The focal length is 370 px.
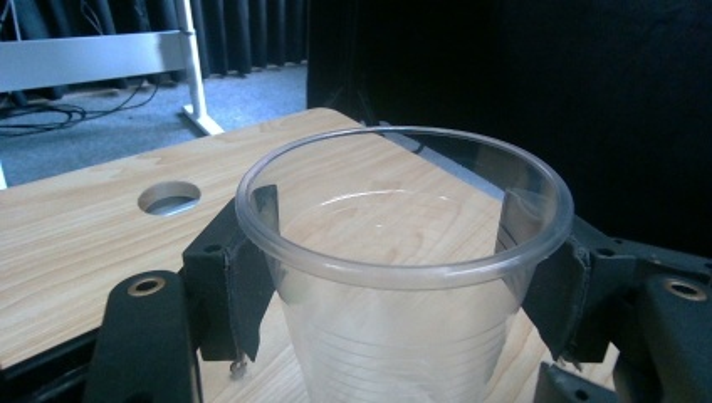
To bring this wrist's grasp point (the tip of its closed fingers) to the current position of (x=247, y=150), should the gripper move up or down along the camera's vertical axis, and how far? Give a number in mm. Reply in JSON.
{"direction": "up", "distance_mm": 63}

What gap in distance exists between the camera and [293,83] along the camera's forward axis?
2171 millimetres

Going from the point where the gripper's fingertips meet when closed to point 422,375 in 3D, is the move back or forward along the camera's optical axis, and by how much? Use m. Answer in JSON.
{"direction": "back", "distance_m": 0.039}

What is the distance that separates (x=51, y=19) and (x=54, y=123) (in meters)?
0.429

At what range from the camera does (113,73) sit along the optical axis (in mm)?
1374

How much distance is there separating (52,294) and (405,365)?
0.839 feet

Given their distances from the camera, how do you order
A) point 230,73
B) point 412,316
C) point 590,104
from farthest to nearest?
point 230,73
point 590,104
point 412,316

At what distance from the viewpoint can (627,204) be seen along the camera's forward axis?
0.905 metres

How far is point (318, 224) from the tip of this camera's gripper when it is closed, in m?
0.022

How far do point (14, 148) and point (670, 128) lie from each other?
2055 mm

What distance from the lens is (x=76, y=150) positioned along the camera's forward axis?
139.5cm

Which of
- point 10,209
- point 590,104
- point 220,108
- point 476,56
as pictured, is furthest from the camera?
point 220,108

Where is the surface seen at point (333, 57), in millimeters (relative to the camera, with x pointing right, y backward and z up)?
(-85, -1352, 535)

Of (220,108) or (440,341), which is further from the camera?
(220,108)

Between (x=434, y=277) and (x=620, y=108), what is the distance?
103.7 cm

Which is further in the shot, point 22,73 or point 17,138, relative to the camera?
point 17,138

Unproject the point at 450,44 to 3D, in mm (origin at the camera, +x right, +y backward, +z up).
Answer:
(300, -1149, 498)

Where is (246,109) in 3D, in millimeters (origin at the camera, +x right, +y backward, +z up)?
(-546, -1807, 457)

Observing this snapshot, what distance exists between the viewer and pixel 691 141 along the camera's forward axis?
778 millimetres

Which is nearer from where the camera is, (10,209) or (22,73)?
(10,209)

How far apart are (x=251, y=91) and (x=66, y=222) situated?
1.857 m

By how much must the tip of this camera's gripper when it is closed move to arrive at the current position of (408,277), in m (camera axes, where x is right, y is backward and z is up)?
(-0.001, 0.055, -0.005)

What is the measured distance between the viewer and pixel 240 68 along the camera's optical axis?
214.8cm

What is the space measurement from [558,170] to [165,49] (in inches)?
58.15

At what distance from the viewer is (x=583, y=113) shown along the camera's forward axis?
921 mm

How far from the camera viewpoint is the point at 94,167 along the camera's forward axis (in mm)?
339

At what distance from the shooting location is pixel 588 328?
72 mm
